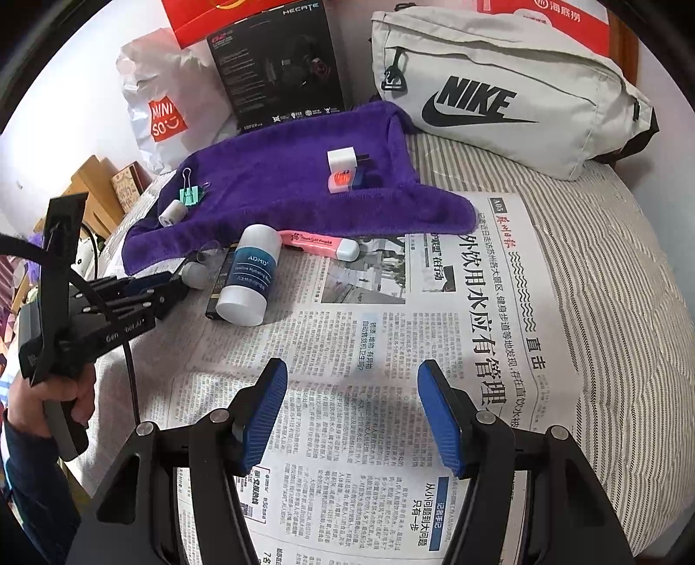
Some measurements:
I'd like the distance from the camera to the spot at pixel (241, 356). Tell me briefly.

The spot at pixel (241, 356) sits 176 mm from the camera.

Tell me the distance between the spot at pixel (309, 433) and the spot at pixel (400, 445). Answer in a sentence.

The vector from the spot at pixel (309, 433) to the spot at pixel (400, 445) has a length of 52 mm.

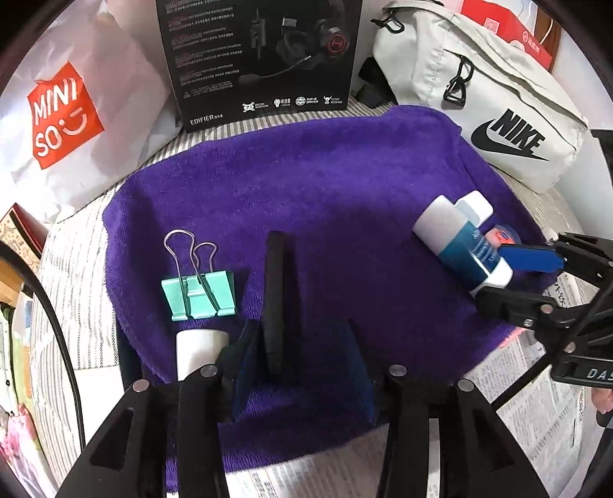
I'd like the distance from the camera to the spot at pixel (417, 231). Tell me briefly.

The spot at pixel (417, 231) sits 147 mm from the camera.

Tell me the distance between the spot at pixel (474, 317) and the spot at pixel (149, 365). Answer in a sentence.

The vector from the spot at pixel (474, 317) to the spot at pixel (149, 365) has a length of 204 mm.

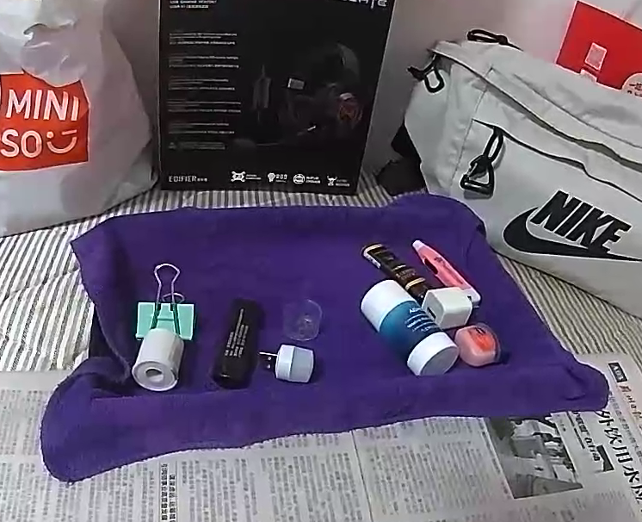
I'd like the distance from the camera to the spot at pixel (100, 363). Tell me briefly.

The spot at pixel (100, 363) sits 301 mm from the camera.

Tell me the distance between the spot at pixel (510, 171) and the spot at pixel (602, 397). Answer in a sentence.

The vector from the spot at pixel (510, 171) to the spot at pixel (602, 397) has a length of 223 mm.

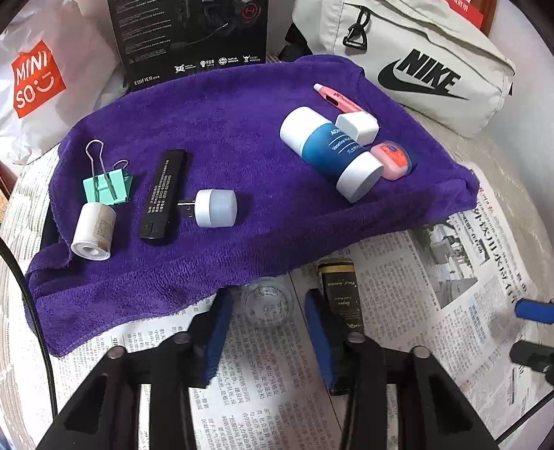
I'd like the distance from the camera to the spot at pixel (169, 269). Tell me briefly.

The spot at pixel (169, 269) sits 93 mm from the camera.

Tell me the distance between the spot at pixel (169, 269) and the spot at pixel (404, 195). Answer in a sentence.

The vector from the spot at pixel (169, 269) to the spot at pixel (404, 195) has a length of 136 mm.

